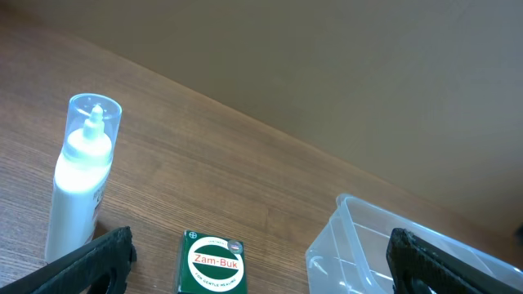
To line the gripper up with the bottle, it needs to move 107 mm left.
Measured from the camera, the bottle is 158 mm away.
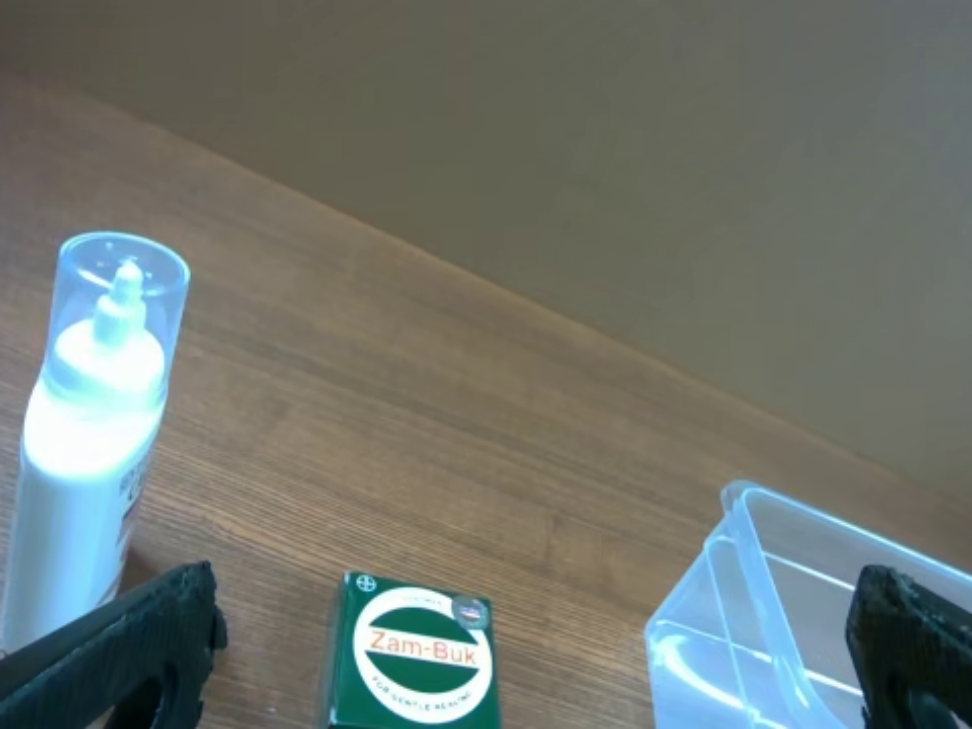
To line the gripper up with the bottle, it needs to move 107 mm left.
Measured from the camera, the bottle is 158 mm away.
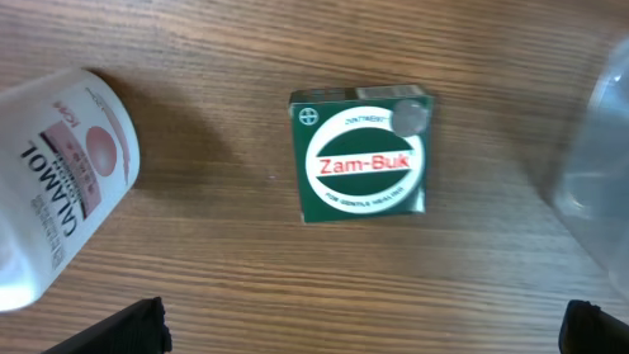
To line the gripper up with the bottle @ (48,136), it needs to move 110 mm left.
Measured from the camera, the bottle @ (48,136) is 141 mm away.
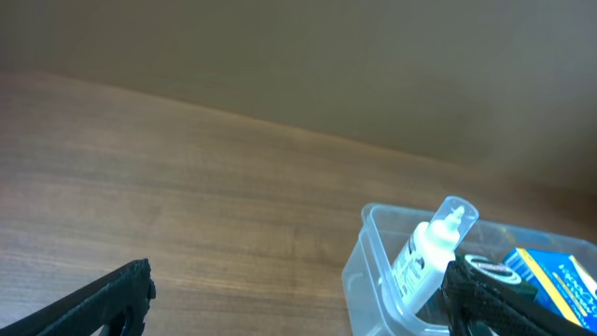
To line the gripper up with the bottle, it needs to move 114 mm right.
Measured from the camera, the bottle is 272 mm away.
